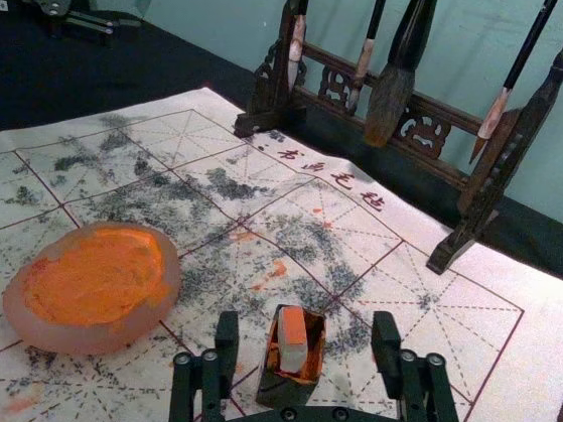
Compute the depth of point (x=206, y=132) in camera coordinates.
a: 0.62 m b: 0.44 m
b: 0.44 m
From the camera's point of view, is point (x=328, y=185) more than 0.23 m away?
a: Yes b: No
a: Yes
Where along the depth axis is point (x=195, y=229), counting from the camera?
a: 0.22 m b: 0.44 m c: 0.62 m d: 0.31 m
d: 0.31 m
Would you say point (x=7, y=197) sits under 0.6 m away from the camera?
a: No b: Yes
b: Yes
Depth estimate for point (x=498, y=262), please.
a: 0.33 m b: 0.67 m c: 1.37 m d: 0.16 m
a: 0.33 m
Quick check: how far is point (x=328, y=185) from point (x=195, y=229)?
a: 0.13 m b: 0.22 m c: 0.36 m
a: 0.13 m
Give the depth of point (x=345, y=270) relative to the camera.
a: 0.14 m b: 0.30 m c: 0.64 m
b: 0.30 m
quick q: point (x=406, y=279) under 0.14 m from the cam?
a: Yes b: No
b: No
